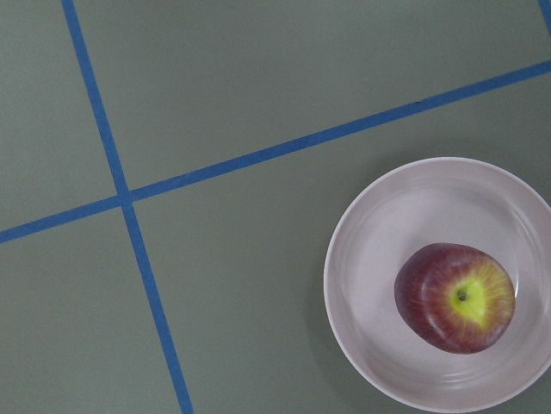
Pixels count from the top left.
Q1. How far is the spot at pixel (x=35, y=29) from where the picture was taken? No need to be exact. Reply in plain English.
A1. Seen from the camera, the spot at pixel (x=35, y=29) lies at a depth of 37 centimeters.

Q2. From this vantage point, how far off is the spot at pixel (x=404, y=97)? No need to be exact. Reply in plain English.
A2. The spot at pixel (x=404, y=97) lies at roughly 36 centimeters from the camera.

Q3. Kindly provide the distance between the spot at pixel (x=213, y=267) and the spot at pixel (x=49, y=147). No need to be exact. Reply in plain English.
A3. A straight line from the spot at pixel (x=213, y=267) to the spot at pixel (x=49, y=147) would be 18 centimeters long.

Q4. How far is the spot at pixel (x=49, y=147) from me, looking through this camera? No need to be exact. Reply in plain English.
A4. Seen from the camera, the spot at pixel (x=49, y=147) lies at a depth of 36 centimeters.

